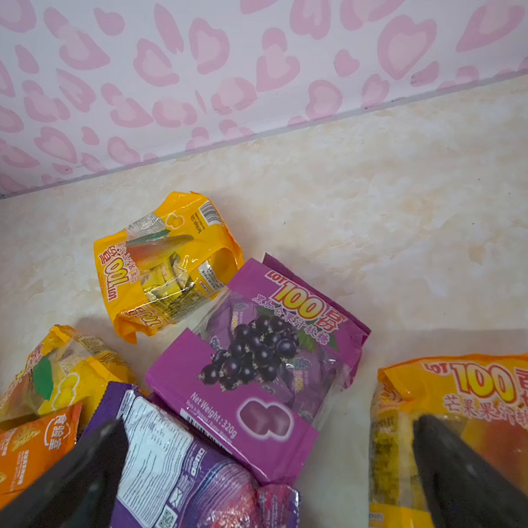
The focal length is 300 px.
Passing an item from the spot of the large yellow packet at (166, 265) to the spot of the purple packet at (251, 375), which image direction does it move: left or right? right
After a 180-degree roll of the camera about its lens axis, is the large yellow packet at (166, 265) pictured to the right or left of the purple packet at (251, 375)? right
